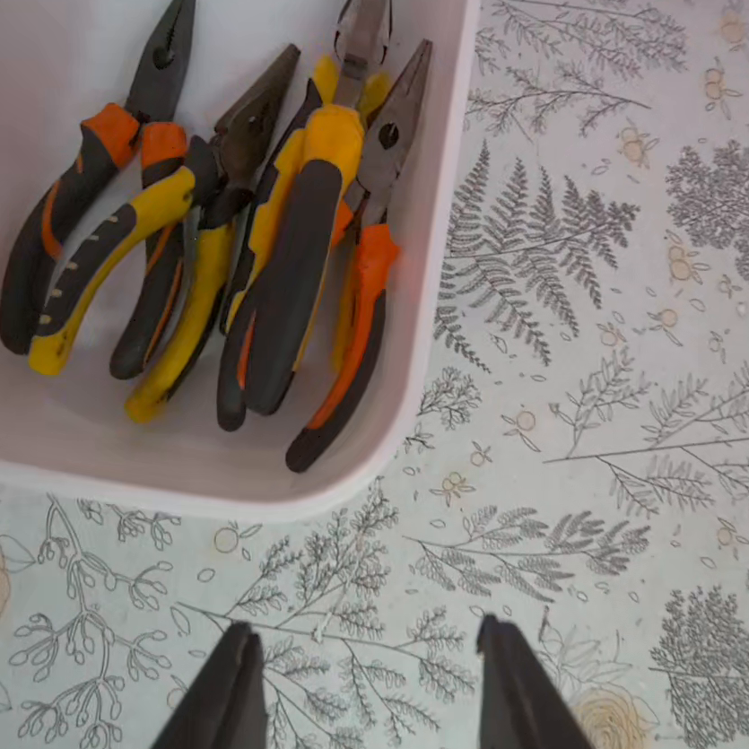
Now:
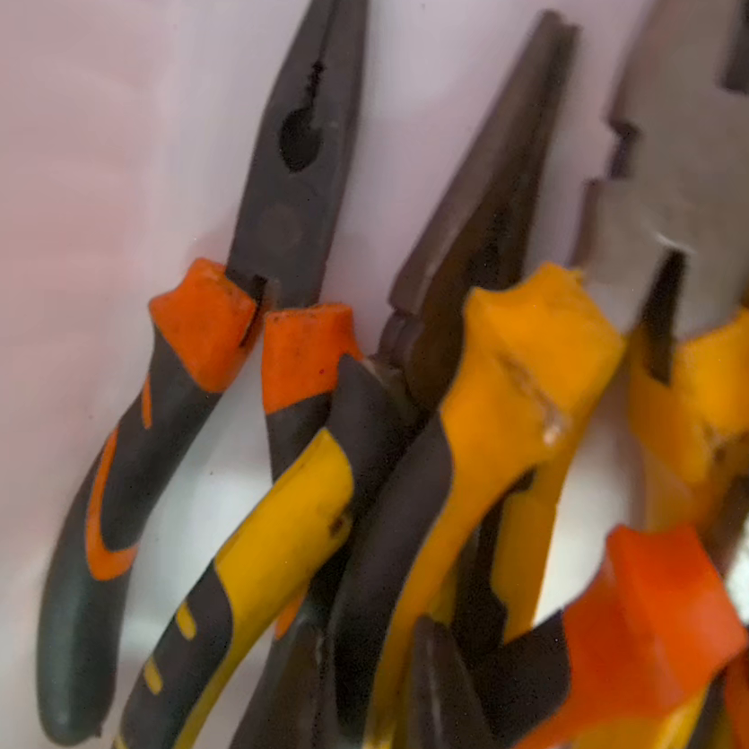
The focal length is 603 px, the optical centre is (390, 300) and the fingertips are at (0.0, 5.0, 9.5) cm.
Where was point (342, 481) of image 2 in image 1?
[192, 184]
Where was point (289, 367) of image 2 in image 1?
[158, 144]
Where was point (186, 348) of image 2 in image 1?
[103, 136]
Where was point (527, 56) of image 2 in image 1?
[285, 53]
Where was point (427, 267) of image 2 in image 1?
[233, 114]
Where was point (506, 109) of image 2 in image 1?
[275, 67]
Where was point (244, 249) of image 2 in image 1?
[133, 100]
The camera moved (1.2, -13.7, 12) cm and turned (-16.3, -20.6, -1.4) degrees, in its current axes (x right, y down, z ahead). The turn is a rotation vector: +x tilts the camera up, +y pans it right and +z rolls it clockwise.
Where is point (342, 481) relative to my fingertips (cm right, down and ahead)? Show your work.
In image 1: (192, 184)
Lens distortion: small
With the camera's turn undone = (192, 184) rotated by (16.3, 20.6, 1.4) degrees = (414, -2)
Parallax in y = -2 - 481 = -483 px
Pixels from centre = -2 - 300 = -302 px
Depth = (focal length × move down - pixels from centre × move ahead) / parallax = (603 × (-13.7) - (-302) × 12) / (-483) = (-8261.1 - (-3624)) / (-483) = -4637.1 / (-483) = 9.6 cm
Right of the camera ≈ -0.8 cm
Down from the camera ≈ 2.7 cm
From the fingertips = (right, down, depth) - fingertips = (-0.8, 2.7, 9.6) - (0.0, 5.0, 9.5) = (-0.8, -2.3, 0.1) cm
Between the fingers? no
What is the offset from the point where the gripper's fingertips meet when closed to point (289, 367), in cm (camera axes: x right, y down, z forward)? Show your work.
In image 1: (158, 144)
Lens distortion: small
With the camera's turn undone = (158, 144) rotated by (16.3, 20.6, 1.4) degrees = (380, -45)
Parallax in y = -45 - 367 = -412 px
Pixels from centre = -45 - 300 = -345 px
Depth = (focal length × move down - pixels from centre × move ahead) / parallax = (603 × (-13.7) - (-345) × 12) / (-412) = (-8261.1 - (-4140)) / (-412) = -4121.1 / (-412) = 10.0 cm
Right of the camera = (x - centre x) × depth / focal length = (289 - 390) × 10.0 / 603 = -1.7 cm
Down from the camera = (y - centre y) × depth / focal length = (367 - 300) × 10.0 / 603 = 1.1 cm
From the fingertips = (right, down, depth) - fingertips = (-1.7, 1.1, 10.0) - (0.0, 5.0, 9.5) = (-1.7, -3.9, 0.5) cm
Between the fingers? no
